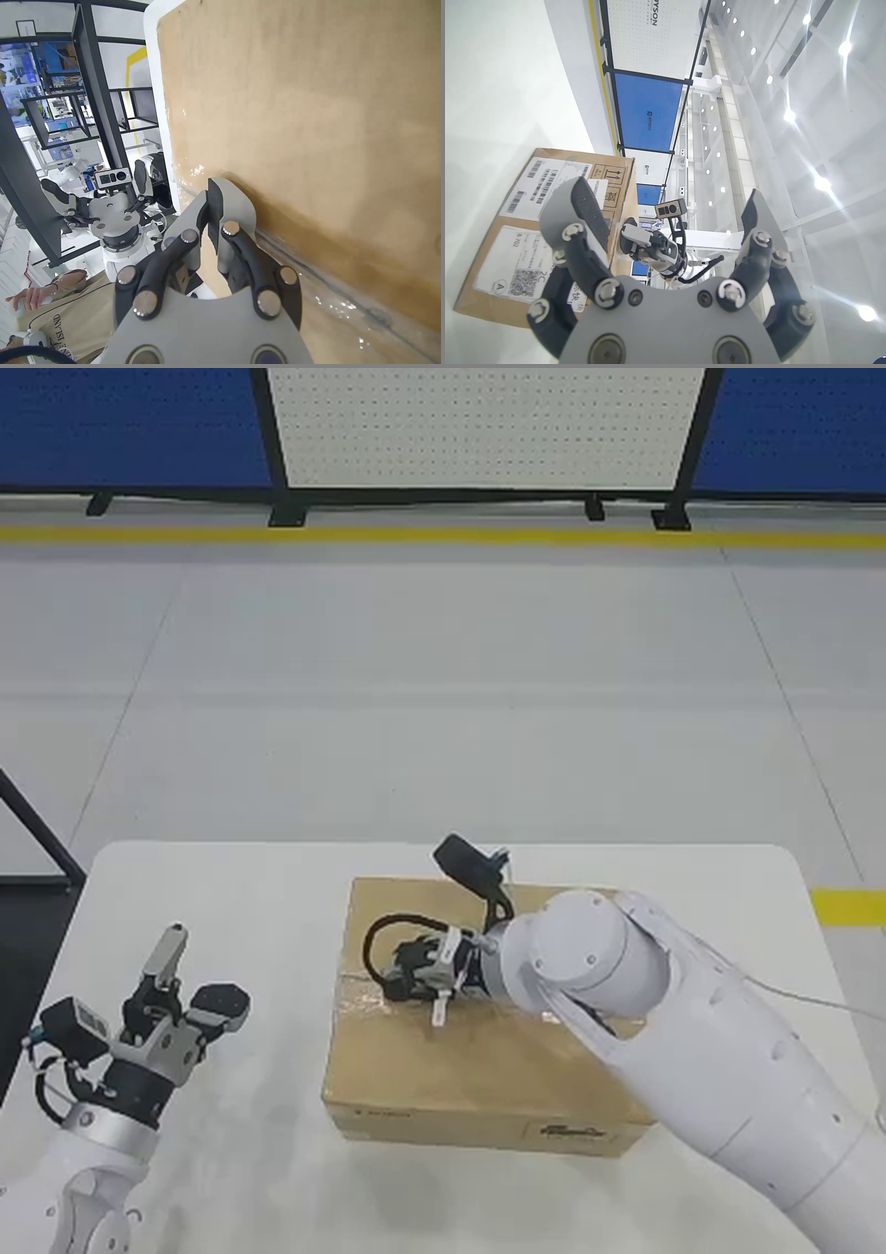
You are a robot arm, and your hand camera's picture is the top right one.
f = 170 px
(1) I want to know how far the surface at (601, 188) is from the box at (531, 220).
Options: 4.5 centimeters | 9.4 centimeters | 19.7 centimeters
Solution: 9.4 centimeters
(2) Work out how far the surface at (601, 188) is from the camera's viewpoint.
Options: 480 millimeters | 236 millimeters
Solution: 236 millimeters
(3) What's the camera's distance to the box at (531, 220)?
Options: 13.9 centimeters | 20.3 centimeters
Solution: 20.3 centimeters
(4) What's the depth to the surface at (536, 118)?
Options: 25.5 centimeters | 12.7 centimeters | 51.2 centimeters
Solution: 25.5 centimeters
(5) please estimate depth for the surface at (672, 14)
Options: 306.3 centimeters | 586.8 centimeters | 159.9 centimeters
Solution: 159.9 centimeters
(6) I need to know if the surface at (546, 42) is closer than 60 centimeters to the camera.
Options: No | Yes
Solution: Yes
